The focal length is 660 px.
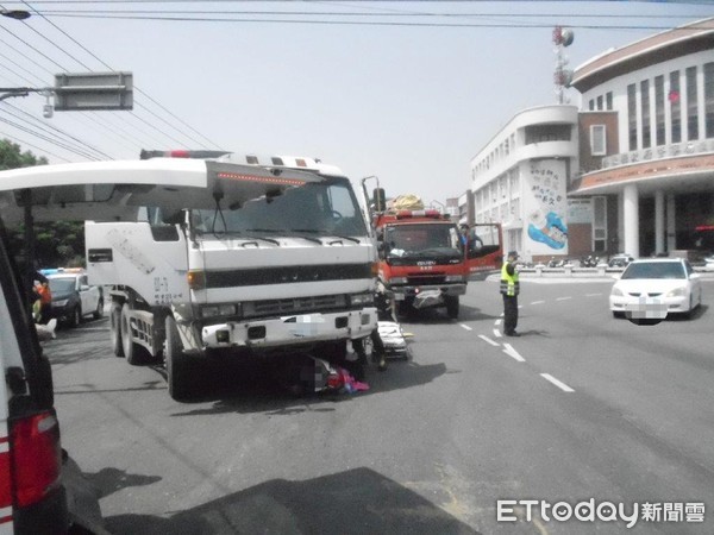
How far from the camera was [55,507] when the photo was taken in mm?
2320

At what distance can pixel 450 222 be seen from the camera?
16578 mm

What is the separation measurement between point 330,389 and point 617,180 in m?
48.6

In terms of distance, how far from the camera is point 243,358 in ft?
25.7

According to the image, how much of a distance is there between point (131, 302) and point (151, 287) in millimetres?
2841

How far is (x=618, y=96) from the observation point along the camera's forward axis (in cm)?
5803

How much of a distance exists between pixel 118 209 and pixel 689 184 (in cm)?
5407

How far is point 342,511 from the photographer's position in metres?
4.32

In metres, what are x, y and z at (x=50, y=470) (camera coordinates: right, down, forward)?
(-1.08, 0.72, 2.33)

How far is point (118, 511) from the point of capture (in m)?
4.44

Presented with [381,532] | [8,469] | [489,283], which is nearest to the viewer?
[8,469]

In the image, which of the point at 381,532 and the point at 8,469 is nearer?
the point at 8,469

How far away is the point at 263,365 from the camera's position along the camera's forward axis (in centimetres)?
962

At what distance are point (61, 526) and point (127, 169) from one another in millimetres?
2372

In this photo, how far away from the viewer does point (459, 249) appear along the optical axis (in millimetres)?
16312

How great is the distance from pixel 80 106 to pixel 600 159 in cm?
5361

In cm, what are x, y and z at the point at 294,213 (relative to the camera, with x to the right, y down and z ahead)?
(-73, -63, 773)

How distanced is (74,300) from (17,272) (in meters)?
18.7

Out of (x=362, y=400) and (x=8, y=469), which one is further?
(x=362, y=400)

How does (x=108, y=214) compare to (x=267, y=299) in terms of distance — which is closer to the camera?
(x=108, y=214)

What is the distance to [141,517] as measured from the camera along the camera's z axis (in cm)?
433

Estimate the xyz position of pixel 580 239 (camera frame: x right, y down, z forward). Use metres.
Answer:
(19.77, -2.48, 58.44)

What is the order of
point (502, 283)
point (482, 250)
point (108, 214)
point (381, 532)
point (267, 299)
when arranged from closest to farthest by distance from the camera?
point (381, 532), point (108, 214), point (267, 299), point (502, 283), point (482, 250)
